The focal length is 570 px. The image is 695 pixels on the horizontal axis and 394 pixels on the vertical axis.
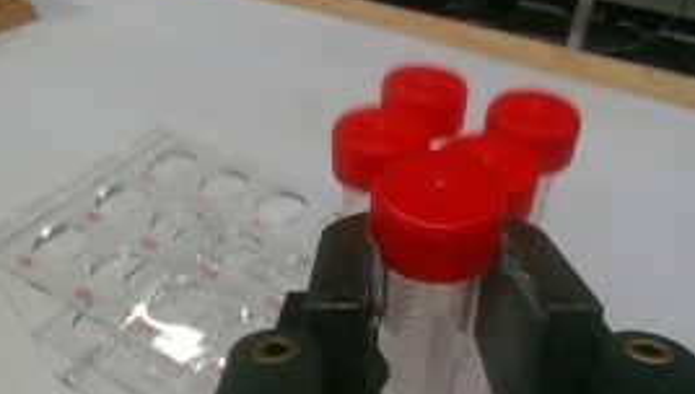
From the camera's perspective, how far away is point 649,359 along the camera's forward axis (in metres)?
0.066

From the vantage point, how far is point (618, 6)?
1.981 meters

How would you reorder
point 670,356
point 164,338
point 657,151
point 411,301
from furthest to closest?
point 657,151, point 164,338, point 411,301, point 670,356

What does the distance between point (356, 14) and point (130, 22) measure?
20.2cm

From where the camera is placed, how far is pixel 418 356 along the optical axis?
9.0 centimetres

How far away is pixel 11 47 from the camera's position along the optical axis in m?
0.449

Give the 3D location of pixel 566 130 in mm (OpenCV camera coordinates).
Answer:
(47, -14, 119)

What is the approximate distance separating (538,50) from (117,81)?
34.0cm

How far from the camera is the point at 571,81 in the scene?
15.85 inches

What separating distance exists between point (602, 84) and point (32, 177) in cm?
40.3

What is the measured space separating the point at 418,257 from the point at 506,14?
69.78 inches

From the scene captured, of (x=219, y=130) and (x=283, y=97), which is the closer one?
(x=219, y=130)

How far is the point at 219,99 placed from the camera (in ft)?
1.262

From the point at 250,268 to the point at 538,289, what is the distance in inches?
4.19

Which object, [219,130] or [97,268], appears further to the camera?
[219,130]

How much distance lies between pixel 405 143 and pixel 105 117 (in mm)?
315

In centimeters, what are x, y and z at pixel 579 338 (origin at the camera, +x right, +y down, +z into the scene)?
(3.0, 1.8, 7.0)

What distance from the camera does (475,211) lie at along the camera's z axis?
0.079 metres

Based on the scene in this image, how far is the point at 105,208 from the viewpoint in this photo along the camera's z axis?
0.604ft

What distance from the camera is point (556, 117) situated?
0.122m

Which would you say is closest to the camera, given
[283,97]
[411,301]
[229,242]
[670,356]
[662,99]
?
[670,356]

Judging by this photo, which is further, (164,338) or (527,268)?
(164,338)

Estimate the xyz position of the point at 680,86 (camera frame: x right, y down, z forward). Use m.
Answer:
(0.264, -0.087, 0.439)
